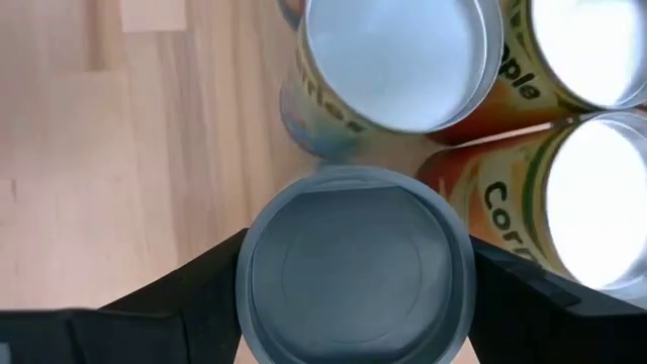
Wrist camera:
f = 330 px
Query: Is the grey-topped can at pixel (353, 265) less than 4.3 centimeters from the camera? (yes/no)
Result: no
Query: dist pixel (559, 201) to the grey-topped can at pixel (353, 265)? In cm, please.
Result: 8.0
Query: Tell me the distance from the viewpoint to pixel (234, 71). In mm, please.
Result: 232
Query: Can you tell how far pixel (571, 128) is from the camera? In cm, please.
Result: 11.8
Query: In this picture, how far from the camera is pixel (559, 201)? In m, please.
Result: 0.114
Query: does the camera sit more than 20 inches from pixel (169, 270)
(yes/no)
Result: no
